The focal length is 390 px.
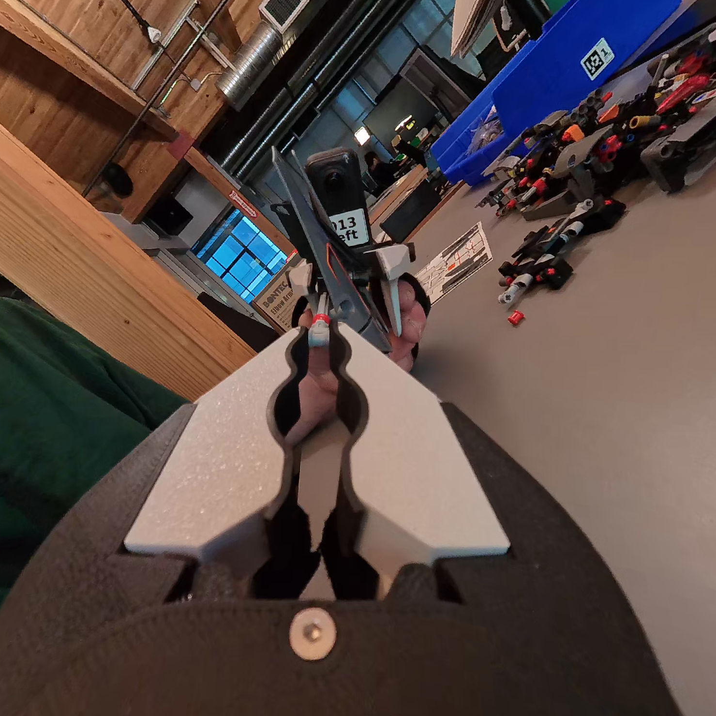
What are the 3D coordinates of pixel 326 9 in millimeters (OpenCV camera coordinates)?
(-441, -4284, 4864)

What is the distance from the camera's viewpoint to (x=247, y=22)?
15.044ft

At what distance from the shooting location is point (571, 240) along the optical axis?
31.8cm

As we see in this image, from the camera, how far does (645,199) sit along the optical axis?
0.934 ft

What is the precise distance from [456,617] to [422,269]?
0.571 meters

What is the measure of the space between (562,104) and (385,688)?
0.692m

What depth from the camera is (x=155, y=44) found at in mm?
3895

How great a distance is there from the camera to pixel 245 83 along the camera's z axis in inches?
169.65

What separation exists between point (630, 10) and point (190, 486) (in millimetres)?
773

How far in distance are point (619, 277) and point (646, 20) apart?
1.816 ft

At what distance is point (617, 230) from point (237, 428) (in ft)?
0.970

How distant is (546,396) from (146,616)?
0.681ft

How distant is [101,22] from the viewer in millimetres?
3174

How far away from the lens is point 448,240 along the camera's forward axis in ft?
1.954

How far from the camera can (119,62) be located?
3671 mm

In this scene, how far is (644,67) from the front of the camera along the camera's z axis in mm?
497

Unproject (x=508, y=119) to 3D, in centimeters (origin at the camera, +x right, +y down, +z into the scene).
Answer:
(19.3, -31.4, 54.6)

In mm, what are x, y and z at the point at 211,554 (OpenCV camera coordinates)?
(-24, 32, 60)
